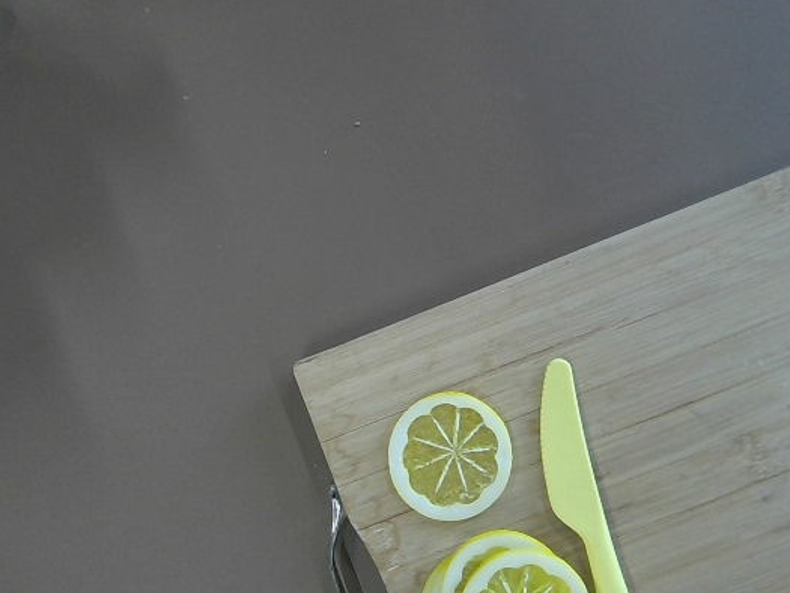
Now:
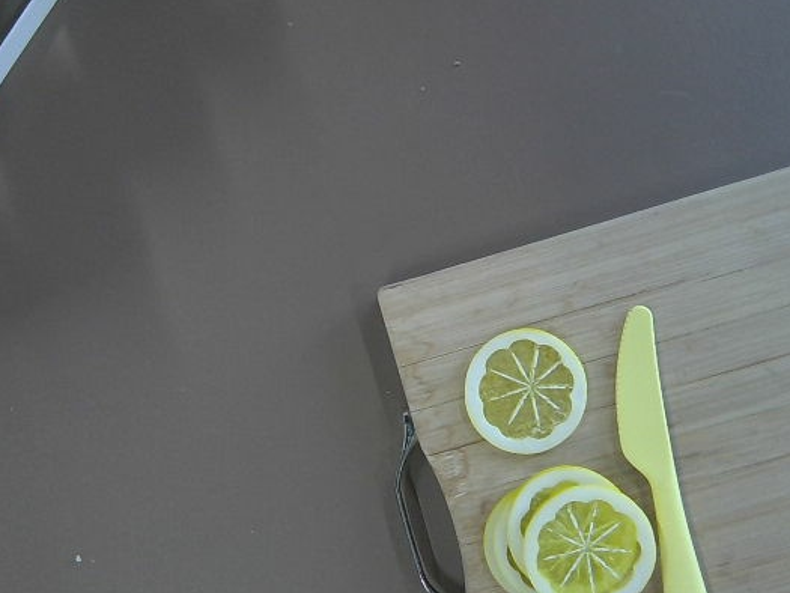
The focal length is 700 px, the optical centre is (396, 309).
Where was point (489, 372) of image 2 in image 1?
[412, 440]
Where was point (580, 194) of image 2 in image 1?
[492, 247]
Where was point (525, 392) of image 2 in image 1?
[450, 457]
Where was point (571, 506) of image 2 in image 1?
[502, 573]
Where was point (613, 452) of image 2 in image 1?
[543, 510]
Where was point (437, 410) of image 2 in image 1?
[363, 483]
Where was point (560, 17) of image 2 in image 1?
[458, 68]
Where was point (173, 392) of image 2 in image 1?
[98, 485]
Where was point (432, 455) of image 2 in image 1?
[362, 529]
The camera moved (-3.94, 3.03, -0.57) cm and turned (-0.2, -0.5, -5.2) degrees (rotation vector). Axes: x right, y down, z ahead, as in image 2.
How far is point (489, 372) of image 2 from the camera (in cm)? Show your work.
Match in image 1: (412, 440)
Lens distortion: small
Without the rotation = (412, 440) rotated by (0.2, 0.5, 5.2) degrees = (406, 439)
Disparity in x = 406 - 489 = -83 px
Pixels from centre = 406 - 396 = 10 px
Depth = (focal length * move right - pixels from centre * move ahead) / disparity = (700 * (-3.94) - 10 * (-0.57)) / (-83) = (-2758 - (-5.7)) / (-83) = -2752.3 / (-83) = 33.2 cm
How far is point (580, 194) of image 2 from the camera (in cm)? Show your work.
Match in image 1: (492, 247)
Lens distortion: small
Without the rotation = (492, 247) rotated by (0.2, 0.5, 5.2) degrees = (504, 254)
Disparity in x = 504 - 580 = -76 px
Pixels from centre = 504 - 396 = 108 px
Depth = (focal length * move right - pixels from centre * move ahead) / disparity = (700 * (-3.94) - 108 * (-0.57)) / (-76) = (-2758 - (-61.56)) / (-76) = -2696.44 / (-76) = 35.5 cm
